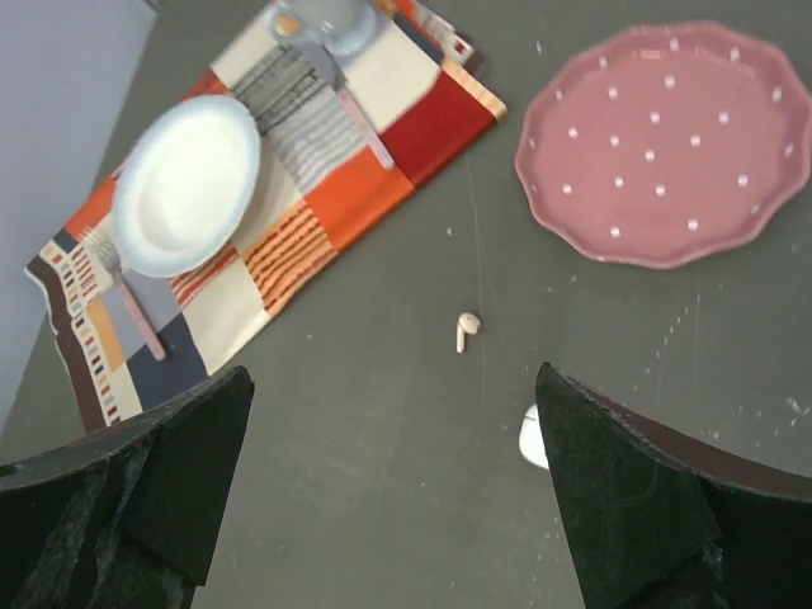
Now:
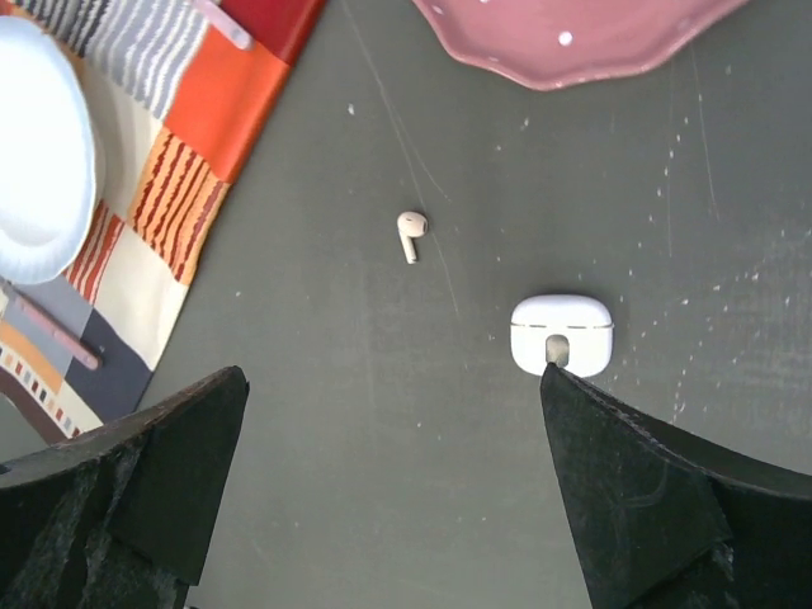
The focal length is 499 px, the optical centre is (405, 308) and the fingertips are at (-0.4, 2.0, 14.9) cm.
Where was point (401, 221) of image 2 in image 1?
[462, 318]
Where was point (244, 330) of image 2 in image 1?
[302, 366]
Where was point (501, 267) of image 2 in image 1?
[527, 374]
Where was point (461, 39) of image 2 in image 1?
[544, 210]
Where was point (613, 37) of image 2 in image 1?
[647, 240]
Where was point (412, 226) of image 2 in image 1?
[469, 325]
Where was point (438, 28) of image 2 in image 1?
[531, 199]
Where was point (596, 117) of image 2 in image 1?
[624, 290]
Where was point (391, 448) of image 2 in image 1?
[391, 499]
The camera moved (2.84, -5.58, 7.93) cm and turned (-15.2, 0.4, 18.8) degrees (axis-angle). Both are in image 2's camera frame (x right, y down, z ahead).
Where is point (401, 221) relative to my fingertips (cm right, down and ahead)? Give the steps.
Same point in image 1: (462, 318)
Lens distortion: small
Without the rotation = (462, 318) rotated by (15.2, -0.4, -18.8) degrees = (438, 166)
Shift in y = 166 - 221 = -55 px
Pixels from centre = 166 - 308 = -142 px
Depth = (focal length · move down - pixels from centre · move ahead) / shift = (499 · (-5.58) - (-142) · 7.93) / (-55) = (-2784.42 - (-1126.06)) / (-55) = -1658.36 / (-55) = 30.2 cm
Right of the camera = (x - centre x) · depth / focal length = (401 - 405) · 30.2 / 499 = -0.2 cm
Down from the camera = (y - centre y) · depth / focal length = (221 - 308) · 30.2 / 499 = -5.3 cm
From the fingertips = (right, down, depth) - fingertips = (-0.2, -5.3, 30.2) - (-0.4, 2.0, 14.9) = (0.2, -7.3, 15.3) cm
Between the fingers? no
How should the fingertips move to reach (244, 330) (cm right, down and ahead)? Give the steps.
Same point in image 1: (302, 366)
Lens distortion: small
Without the rotation = (302, 366) rotated by (15.2, -0.4, -18.8) degrees = (301, 266)
Shift in y = 266 - 330 = -64 px
Pixels from centre = 266 - 308 = -42 px
Depth = (focal length · move down - pixels from centre · move ahead) / shift = (499 · (-5.58) - (-42) · 7.93) / (-64) = (-2784.42 - (-333.06)) / (-64) = -2451.36 / (-64) = 38.3 cm
Right of the camera = (x - centre x) · depth / focal length = (244 - 405) · 38.3 / 499 = -12.4 cm
Down from the camera = (y - centre y) · depth / focal length = (330 - 308) · 38.3 / 499 = 1.7 cm
From the fingertips = (right, down, depth) - fingertips = (-12.4, 1.7, 38.3) - (-0.4, 2.0, 14.9) = (-12.0, -0.3, 23.4) cm
Between the fingers? no
